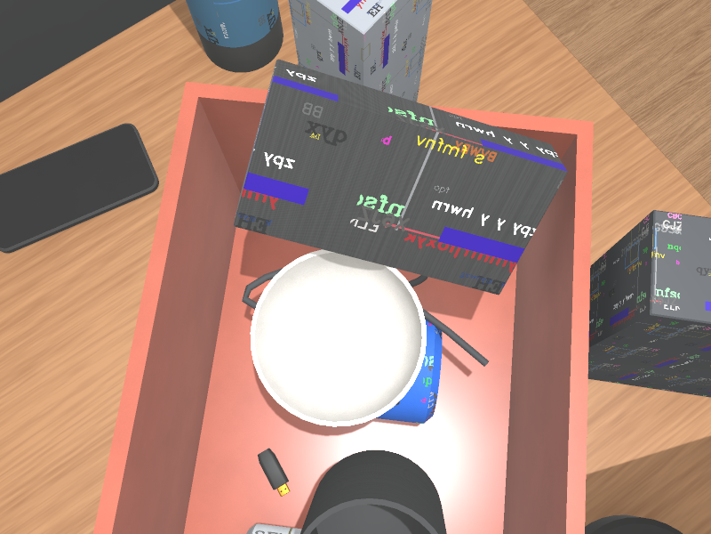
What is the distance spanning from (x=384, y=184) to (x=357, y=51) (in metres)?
0.102

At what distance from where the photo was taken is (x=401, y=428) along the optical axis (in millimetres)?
549

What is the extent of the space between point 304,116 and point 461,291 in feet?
0.815

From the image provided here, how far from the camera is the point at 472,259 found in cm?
44.4

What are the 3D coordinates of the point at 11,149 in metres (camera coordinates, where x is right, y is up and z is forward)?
(-0.308, 0.105, 0.622)

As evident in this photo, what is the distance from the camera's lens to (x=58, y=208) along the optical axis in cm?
59.7

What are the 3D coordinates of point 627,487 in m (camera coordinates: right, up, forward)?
(0.210, -0.170, 0.538)

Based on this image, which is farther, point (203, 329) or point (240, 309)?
point (240, 309)

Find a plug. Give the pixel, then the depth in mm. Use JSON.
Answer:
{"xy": [274, 472], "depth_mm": 533}

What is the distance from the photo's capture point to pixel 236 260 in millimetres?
588

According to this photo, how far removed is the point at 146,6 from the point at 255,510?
0.668 m

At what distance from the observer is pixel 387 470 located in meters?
0.409

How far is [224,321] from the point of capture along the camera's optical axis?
1.882 ft

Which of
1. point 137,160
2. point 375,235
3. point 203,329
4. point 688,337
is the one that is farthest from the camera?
point 137,160

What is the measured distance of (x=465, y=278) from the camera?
453 millimetres

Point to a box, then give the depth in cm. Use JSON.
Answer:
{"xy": [394, 181], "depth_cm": 41.1}

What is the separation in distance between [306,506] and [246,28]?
0.389m

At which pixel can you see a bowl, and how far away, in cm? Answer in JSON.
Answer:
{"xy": [338, 338], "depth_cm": 48.2}

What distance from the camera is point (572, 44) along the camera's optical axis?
1.360 metres

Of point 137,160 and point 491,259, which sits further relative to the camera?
point 137,160
